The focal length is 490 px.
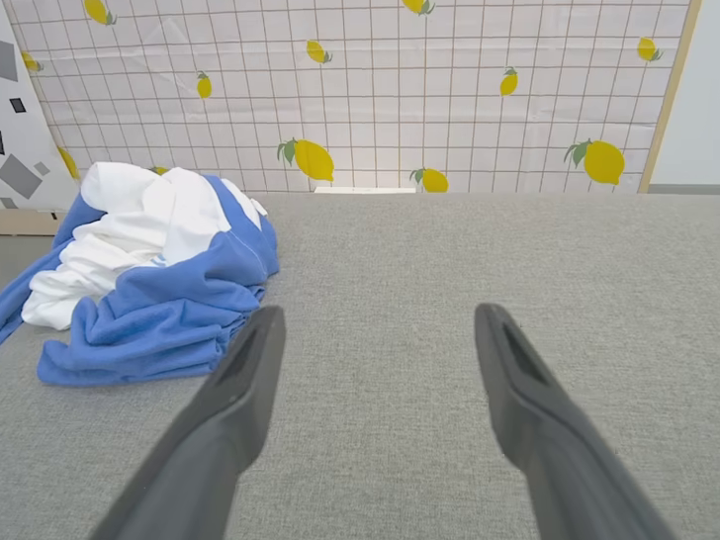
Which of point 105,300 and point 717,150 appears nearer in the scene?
point 105,300

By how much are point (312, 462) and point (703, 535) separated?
0.604 feet

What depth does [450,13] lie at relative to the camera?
0.838m

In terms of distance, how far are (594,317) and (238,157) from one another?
861 mm

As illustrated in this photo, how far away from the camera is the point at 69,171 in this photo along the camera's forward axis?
107.2 centimetres

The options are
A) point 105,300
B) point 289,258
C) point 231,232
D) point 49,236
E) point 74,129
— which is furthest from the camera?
point 49,236

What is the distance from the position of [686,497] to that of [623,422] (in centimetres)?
4.4

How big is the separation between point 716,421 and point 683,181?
1.082 m

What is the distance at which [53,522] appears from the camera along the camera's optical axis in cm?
22.9

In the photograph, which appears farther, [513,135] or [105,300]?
[513,135]

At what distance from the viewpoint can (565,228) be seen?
0.421 metres

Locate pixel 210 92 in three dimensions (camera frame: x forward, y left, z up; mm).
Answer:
(950, 293, 350)

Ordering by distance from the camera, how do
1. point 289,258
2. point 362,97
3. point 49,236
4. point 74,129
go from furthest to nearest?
point 49,236, point 74,129, point 362,97, point 289,258

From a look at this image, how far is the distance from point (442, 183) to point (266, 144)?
0.373 m

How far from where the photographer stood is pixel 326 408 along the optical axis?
270 millimetres

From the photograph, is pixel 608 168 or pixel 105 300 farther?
pixel 608 168

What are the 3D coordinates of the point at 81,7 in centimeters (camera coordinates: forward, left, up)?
(88.3, 51.2, 48.5)

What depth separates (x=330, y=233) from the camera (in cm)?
42.9

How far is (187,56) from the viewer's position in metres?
0.918

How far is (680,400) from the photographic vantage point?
0.854ft

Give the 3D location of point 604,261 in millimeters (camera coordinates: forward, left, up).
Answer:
(371, -190, 7)

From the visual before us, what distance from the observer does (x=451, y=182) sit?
100.9 centimetres

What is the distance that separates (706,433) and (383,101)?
81.2 cm
